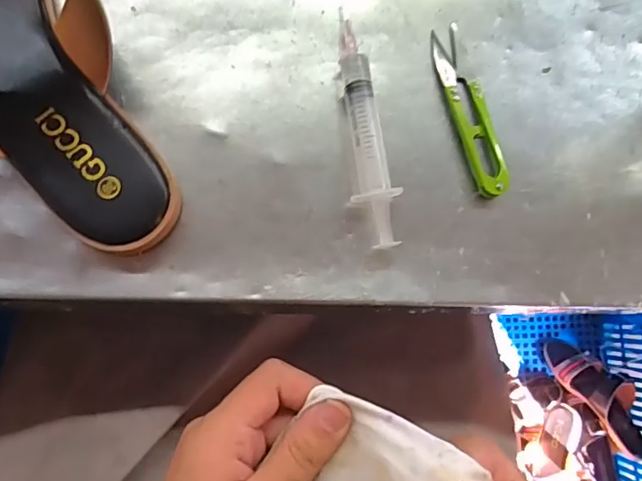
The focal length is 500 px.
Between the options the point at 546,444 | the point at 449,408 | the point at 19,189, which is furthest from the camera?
the point at 546,444

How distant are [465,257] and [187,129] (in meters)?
0.169

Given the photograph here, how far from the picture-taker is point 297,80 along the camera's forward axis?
0.934 feet

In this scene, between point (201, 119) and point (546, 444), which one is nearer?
point (201, 119)

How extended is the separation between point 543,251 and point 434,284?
2.69 inches

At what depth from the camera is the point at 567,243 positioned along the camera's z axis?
29.1cm

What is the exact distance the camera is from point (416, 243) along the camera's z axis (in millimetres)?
282

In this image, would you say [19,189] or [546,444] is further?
[546,444]

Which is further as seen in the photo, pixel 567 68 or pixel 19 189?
pixel 567 68

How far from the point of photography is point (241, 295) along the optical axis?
266 mm

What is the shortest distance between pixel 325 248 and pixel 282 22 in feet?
0.431

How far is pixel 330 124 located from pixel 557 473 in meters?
0.935

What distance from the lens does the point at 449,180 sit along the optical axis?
0.948ft

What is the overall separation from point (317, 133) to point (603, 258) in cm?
18.0

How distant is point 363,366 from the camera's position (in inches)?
15.61

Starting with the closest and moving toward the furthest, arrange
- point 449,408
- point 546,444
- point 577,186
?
point 577,186
point 449,408
point 546,444

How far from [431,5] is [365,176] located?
4.52 inches

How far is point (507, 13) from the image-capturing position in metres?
0.302

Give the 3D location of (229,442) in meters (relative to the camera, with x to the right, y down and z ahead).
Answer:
(-0.040, 0.088, 0.220)

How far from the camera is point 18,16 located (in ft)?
0.876

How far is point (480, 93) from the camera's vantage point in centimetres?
29.2

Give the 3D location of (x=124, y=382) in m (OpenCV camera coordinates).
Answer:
(-0.144, 0.104, 0.368)

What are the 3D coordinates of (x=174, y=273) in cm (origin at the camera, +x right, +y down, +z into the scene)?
(-7.7, 1.7, 26.5)
